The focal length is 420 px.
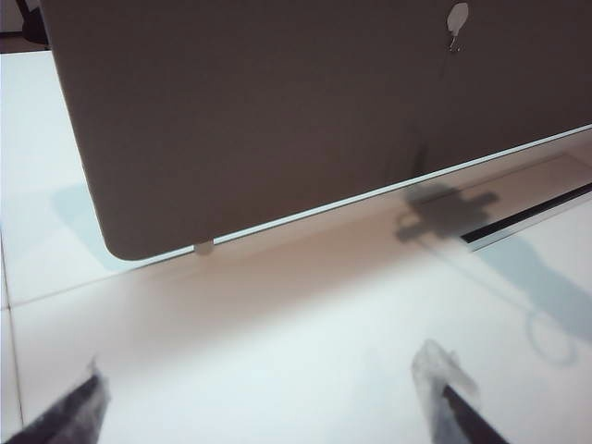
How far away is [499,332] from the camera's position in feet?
1.50

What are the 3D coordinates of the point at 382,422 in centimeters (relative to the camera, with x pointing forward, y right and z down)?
(37.0, 6.9, 17.5)

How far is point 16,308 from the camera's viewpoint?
0.42 m

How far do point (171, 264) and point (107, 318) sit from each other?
0.09 m

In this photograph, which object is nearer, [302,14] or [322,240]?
[302,14]

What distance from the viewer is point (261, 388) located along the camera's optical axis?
38.2cm

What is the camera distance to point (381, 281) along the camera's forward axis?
49.7 centimetres

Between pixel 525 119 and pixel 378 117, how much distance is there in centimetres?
33.0

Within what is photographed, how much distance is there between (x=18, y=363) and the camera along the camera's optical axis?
0.38m

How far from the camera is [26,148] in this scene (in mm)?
628

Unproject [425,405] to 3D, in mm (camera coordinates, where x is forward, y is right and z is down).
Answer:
(385, 111, 167)

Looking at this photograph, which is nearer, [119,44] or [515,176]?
[119,44]

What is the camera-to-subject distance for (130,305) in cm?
43.6

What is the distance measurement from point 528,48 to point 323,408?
0.54 metres

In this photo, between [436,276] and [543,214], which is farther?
[543,214]

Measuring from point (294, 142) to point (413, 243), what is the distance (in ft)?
0.71

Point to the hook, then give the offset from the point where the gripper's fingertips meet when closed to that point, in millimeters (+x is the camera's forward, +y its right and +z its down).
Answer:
(457, 16), offset (379, 182, -270)

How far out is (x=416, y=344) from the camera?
1.427ft
